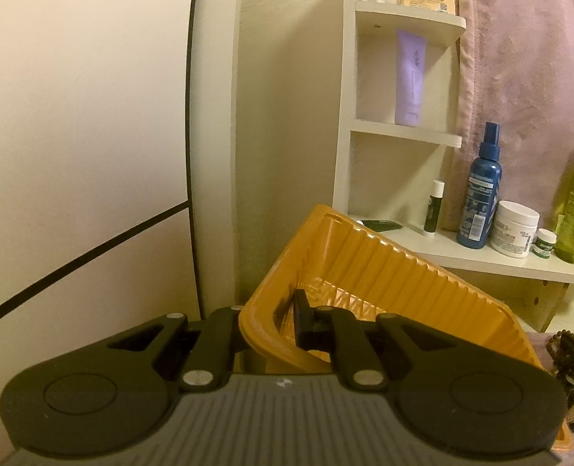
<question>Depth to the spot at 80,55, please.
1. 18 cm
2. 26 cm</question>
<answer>1.</answer>
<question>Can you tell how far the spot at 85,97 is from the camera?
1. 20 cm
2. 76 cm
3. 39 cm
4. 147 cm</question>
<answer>1.</answer>
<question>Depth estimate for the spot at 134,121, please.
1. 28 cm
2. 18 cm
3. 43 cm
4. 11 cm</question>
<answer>1.</answer>
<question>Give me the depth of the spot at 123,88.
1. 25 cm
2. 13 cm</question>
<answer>1.</answer>
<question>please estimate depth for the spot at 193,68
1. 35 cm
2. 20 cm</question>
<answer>1.</answer>
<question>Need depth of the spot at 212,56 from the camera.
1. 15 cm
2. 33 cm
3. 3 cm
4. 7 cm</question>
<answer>2.</answer>
